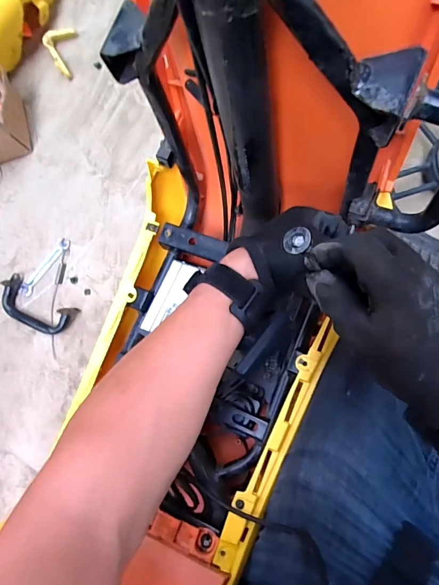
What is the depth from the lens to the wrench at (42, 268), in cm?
74.1
